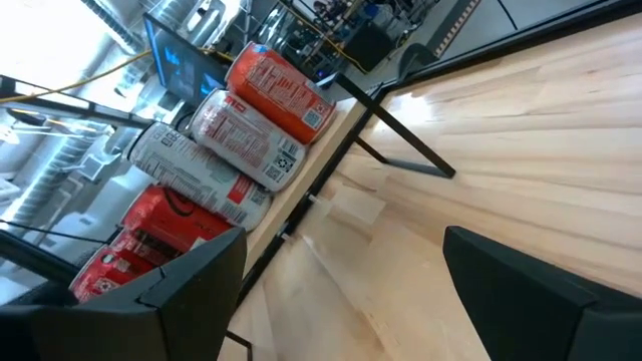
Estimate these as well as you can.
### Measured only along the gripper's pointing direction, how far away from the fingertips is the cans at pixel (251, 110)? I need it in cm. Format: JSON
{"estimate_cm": 26.1}

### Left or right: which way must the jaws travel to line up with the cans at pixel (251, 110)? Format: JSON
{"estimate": "left"}

